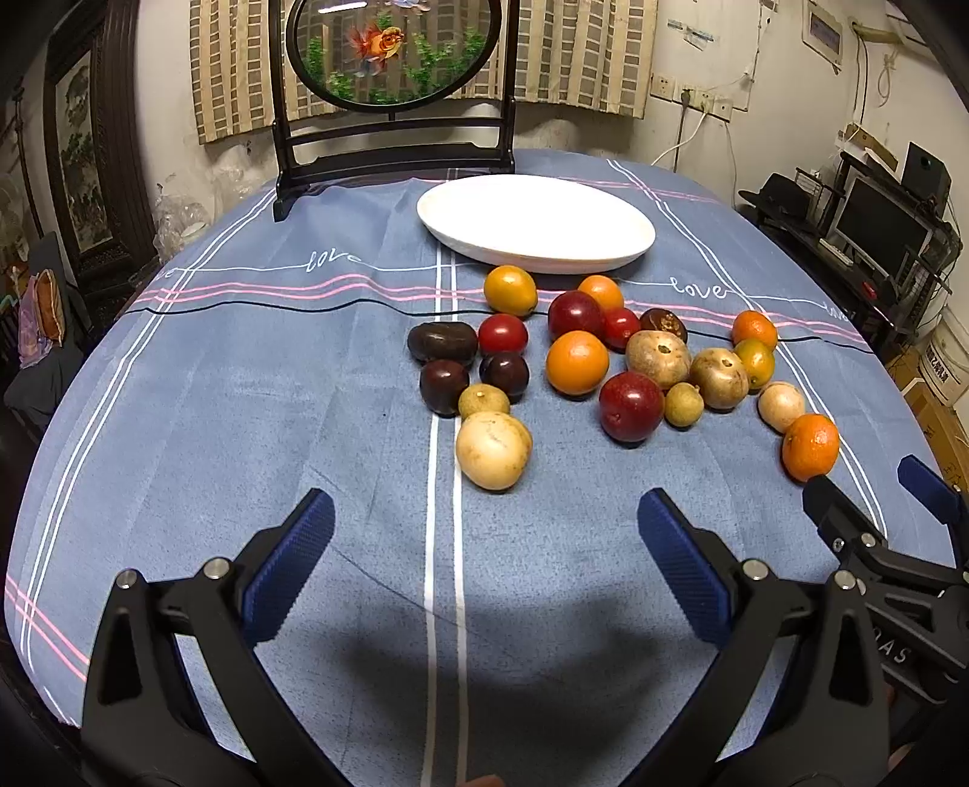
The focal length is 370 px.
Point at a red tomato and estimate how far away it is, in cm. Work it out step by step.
Location: (502, 332)
Endpoints: (478, 336), (527, 332)
Size in pixels = √((527 - 478)² + (336 - 332)²) = 49 px
Real size ≈ 3.1 cm
Depth = focal length · real size / size in pixels = 370 · 3.1 / 49 = 23.4 cm
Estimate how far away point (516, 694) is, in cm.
11.1
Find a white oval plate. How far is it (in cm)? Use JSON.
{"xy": [539, 225], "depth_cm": 39.6}
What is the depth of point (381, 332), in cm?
25.9
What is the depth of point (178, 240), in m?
0.895
